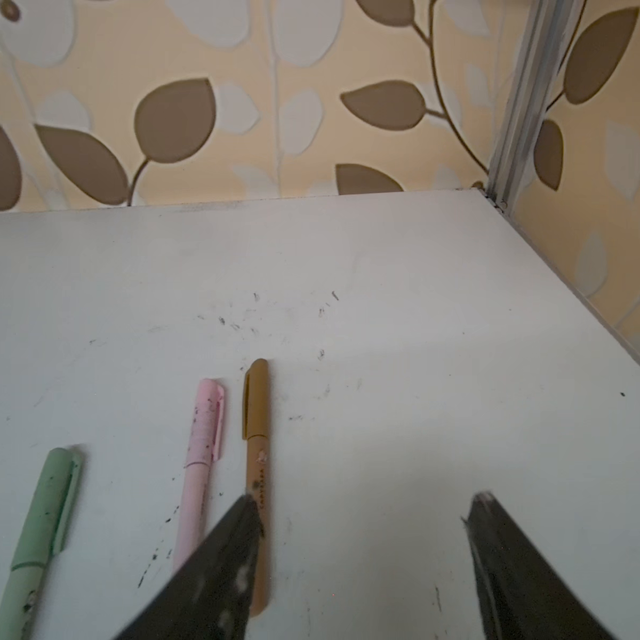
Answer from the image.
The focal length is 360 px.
Q: Relative to the gripper, how far over to the left or right is the thin pale green pen near (41, 541)?
a) left by 15.9 centimeters
b) right by 15.9 centimeters
A: a
Q: Hey, is the thin pale pink pen near (205, 436) within 9 centimeters of your fingertips right now?
a) Yes
b) No
A: b
Q: How far forward until the jaws are level with the thin pale green pen near (41, 541)?
a) 3.0 centimeters
b) 5.0 centimeters
A: b
